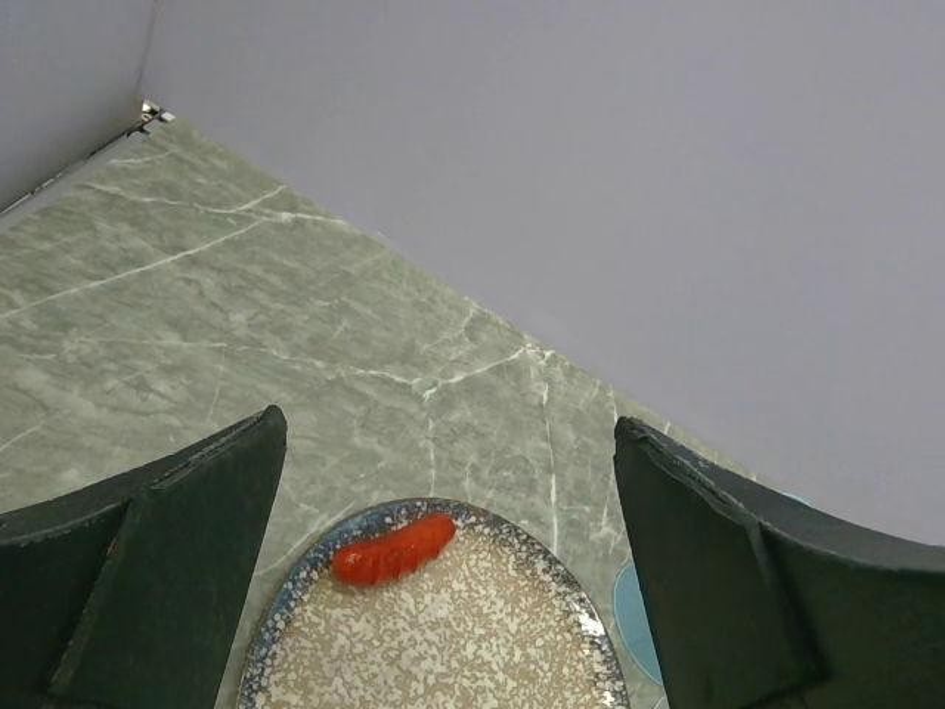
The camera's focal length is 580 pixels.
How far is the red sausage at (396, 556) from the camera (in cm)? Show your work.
Physical size ≈ 2.7 cm
Edges: (388, 533), (403, 573)
Size in pixels = √((403 − 388)² + (573 − 533)²) = 43 px
Depth = focal length × physical size / size in pixels = 580 × 2.7 / 43 = 36.4 cm
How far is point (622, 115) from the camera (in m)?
0.49
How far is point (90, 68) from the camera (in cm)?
45.3
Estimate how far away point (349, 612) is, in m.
0.35
